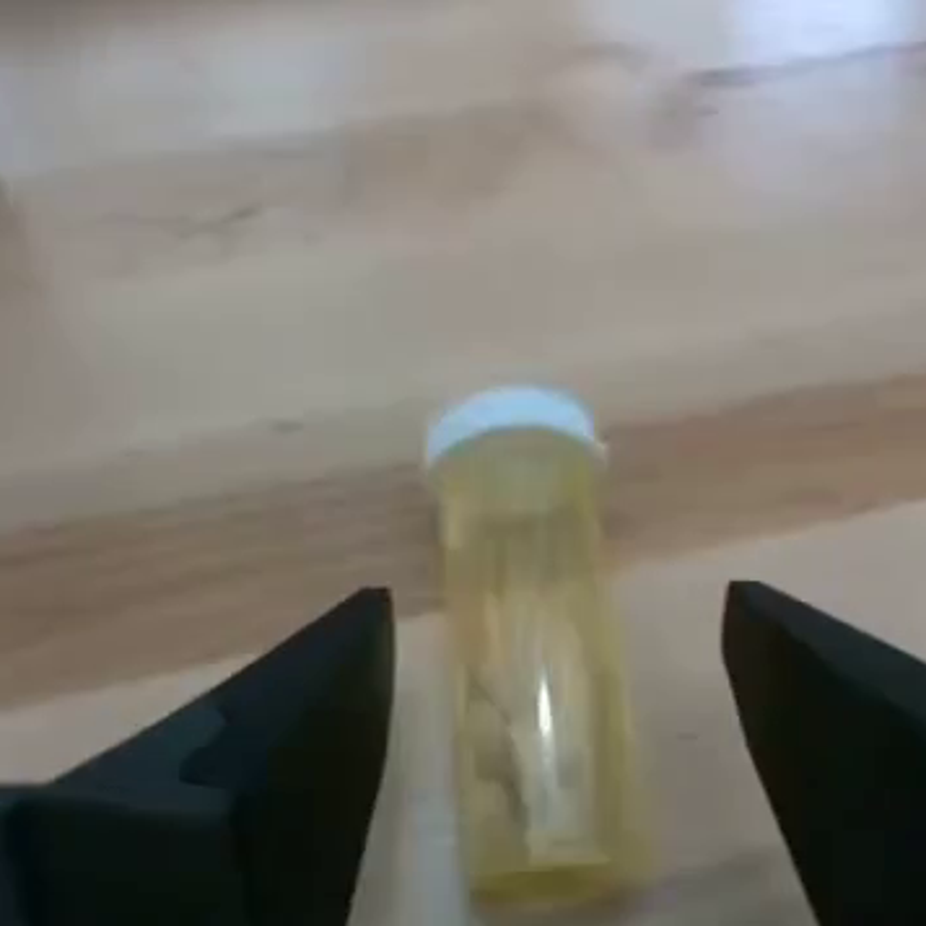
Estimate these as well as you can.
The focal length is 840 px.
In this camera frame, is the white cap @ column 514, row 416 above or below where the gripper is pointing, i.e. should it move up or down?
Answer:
up
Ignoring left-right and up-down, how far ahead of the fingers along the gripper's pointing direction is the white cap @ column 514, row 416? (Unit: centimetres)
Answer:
1.7 cm
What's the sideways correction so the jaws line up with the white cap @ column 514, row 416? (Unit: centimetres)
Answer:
left: 0.5 cm
